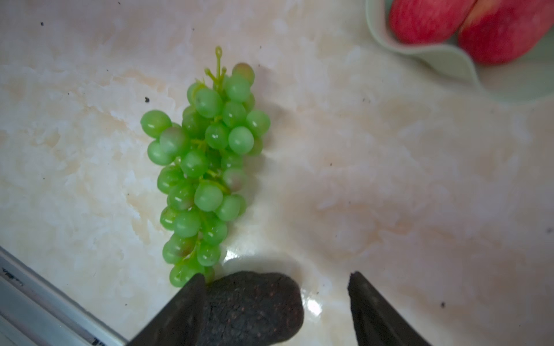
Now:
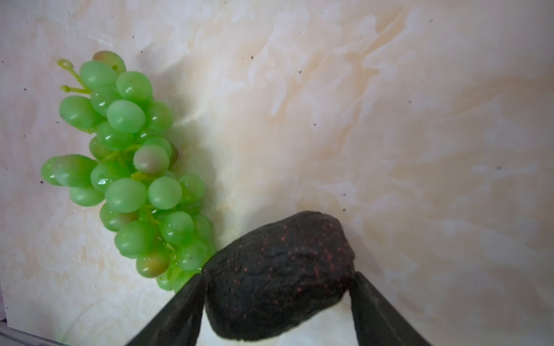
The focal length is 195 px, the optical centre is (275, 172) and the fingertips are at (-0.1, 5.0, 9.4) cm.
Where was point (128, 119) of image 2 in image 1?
[243, 145]
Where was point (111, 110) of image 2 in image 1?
[237, 131]
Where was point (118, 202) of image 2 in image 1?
[202, 199]
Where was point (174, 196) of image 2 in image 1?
[233, 216]
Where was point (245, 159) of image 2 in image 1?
[281, 215]
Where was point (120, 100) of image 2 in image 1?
[246, 127]
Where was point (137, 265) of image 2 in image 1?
[172, 240]
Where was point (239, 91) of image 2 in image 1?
[308, 173]
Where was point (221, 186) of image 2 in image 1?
[251, 214]
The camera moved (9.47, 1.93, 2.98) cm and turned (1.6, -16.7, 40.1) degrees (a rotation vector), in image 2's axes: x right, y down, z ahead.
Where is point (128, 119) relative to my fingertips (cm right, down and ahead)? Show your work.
In image 1: (243, 145)
Lens distortion: small
Without the rotation = (243, 145) rotated by (-1.6, 16.7, -40.1) degrees = (288, 158)
Parallax in x = 288 − 128 = 160 px
Pixels from centre = 288 − 275 = 13 px
Depth = (focal length × move right − pixels from centre × move ahead) ÷ parallax = (195 × 9.47 − 13 × 2.98) ÷ 160 = (1846.65 − 38.74) ÷ 160 = 1807.91 ÷ 160 = 11.3 cm
Right of the camera ≈ -8.5 cm
Down from the camera ≈ -2.9 cm
Offset = (right, down, depth) − fingertips = (-8.5, -2.9, 11.3) − (-0.1, 5.0, 9.4) = (-8.4, -7.9, 1.9) cm
Between the fingers? no
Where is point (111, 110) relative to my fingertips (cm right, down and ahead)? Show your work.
In image 1: (237, 131)
Lens distortion: small
Without the rotation = (237, 131) rotated by (-1.6, 16.7, -40.1) degrees = (275, 152)
Parallax in x = 275 − 111 = 164 px
Pixels from centre = 275 − 275 = 0 px
Depth = (focal length × move right − pixels from centre × move ahead) ÷ parallax = (195 × 9.47 − 0 × 2.98) ÷ 164 = (1846.65 − 0) ÷ 164 = 1846.65 ÷ 164 = 11.3 cm
Right of the camera ≈ -9.5 cm
Down from the camera ≈ -3.4 cm
Offset = (right, down, depth) − fingertips = (-9.5, -3.4, 11.3) − (-0.1, 5.0, 9.4) = (-9.4, -8.4, 1.9) cm
Between the fingers? no
